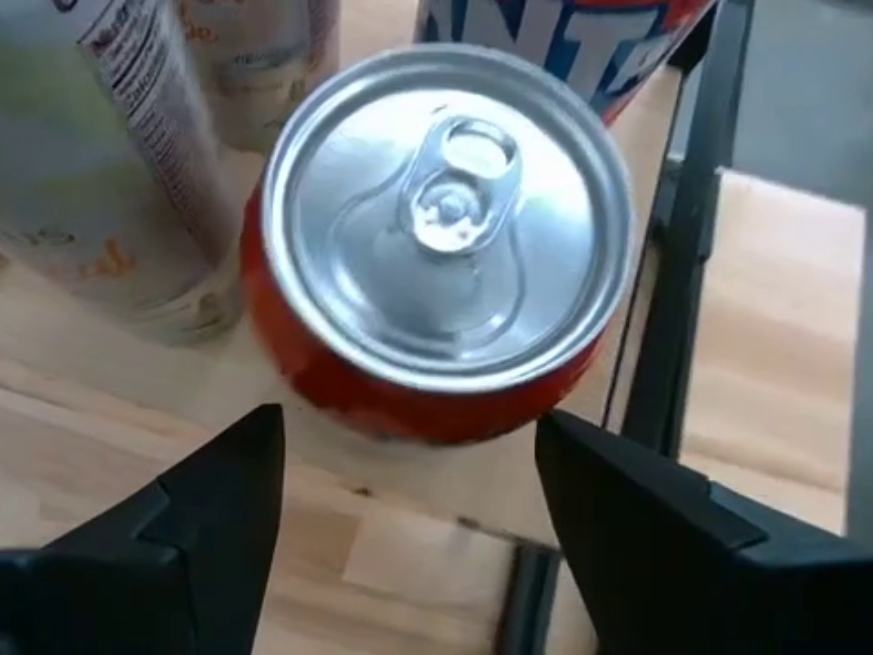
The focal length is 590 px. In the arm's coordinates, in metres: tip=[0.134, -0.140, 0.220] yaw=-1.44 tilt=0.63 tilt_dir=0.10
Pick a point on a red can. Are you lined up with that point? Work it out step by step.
Red can: pixel (437, 237)
Going straight down, the gripper lands at: (428, 428)
Error right in the picture ≈ -0.002 m
Error up in the picture ≈ 0.024 m
Picture right, in the arm's axes = (cos(yaw), sin(yaw)) = (cos(-1.44), sin(-1.44)) = (0.130, -0.991)
Picture up, in the arm's axes = (-sin(yaw), cos(yaw)) = (0.991, 0.130)
Move = error right × picture right + error up × picture up = -0.002 × (0.130, -0.991) + 0.024 × (0.991, 0.130) = (0.024, 0.005) m
Target = tip + move = (0.134, -0.140) + (0.024, 0.005) = (0.158, -0.135) m
Length of the move = √(0.024² + 0.005²) = 0.025 m
Lined up (within 0.02 m)? 0.025 ≥ 0.02, so no
